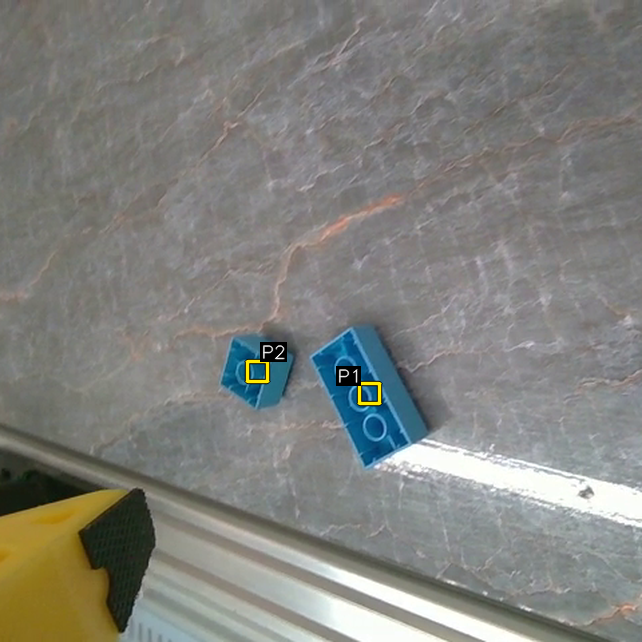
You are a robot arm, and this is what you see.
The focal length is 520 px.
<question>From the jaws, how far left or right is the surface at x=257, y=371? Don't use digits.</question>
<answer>Left: three inches.</answer>
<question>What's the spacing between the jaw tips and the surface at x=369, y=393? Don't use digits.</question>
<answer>Six inches.</answer>
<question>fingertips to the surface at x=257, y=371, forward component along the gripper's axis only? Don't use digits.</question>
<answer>Seven inches.</answer>
